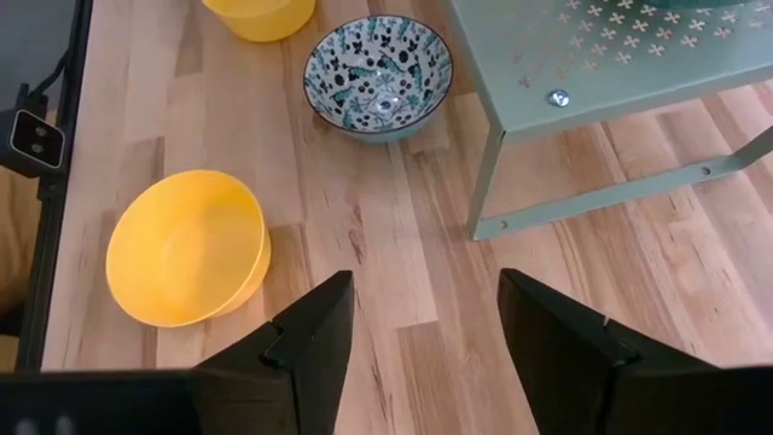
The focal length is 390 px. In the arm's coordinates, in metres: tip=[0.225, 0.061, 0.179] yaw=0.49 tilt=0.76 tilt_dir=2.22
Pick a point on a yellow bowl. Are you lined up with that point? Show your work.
Yellow bowl: pixel (189, 249)
Going straight down, the gripper lands at: (447, 343)
Gap right in the picture ≈ -0.212 m
Gap up in the picture ≈ 0.077 m
Picture right, in the arm's axes = (cos(yaw), sin(yaw)) = (cos(0.49), sin(0.49)) = (0.882, 0.471)
Picture up, in the arm's axes = (-sin(yaw), cos(yaw)) = (-0.471, 0.882)
Move = gap right · picture right + gap up · picture up = -0.212 · (0.882, 0.471) + 0.077 · (-0.471, 0.882) = (-0.223, -0.032) m
Goal = tip + move = (0.225, 0.061) + (-0.223, -0.032) = (0.002, 0.029) m
Length of the move = √((-0.223)² + (-0.032)²) = 0.225 m
Lined up (within 0.02 m)? 0.225 ≥ 0.02, so no
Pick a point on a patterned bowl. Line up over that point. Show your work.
Patterned bowl: pixel (379, 65)
Going straight down, the gripper lands at: (447, 343)
Gap right in the picture ≈ -0.049 m
Gap up in the picture ≈ 0.242 m
Picture right, in the arm's axes = (cos(yaw), sin(yaw)) = (cos(0.49), sin(0.49)) = (0.882, 0.471)
Picture up, in the arm's axes = (-sin(yaw), cos(yaw)) = (-0.471, 0.882)
Move = gap right · picture right + gap up · picture up = -0.049 · (0.882, 0.471) + 0.242 · (-0.471, 0.882) = (-0.157, 0.190) m
Goal = tip + move = (0.225, 0.061) + (-0.157, 0.190) = (0.068, 0.251) m
Length of the move = √((-0.157)² + 0.190²) = 0.246 m
Lined up before the move (within 0.02 m)? 0.246 ≥ 0.02, so no
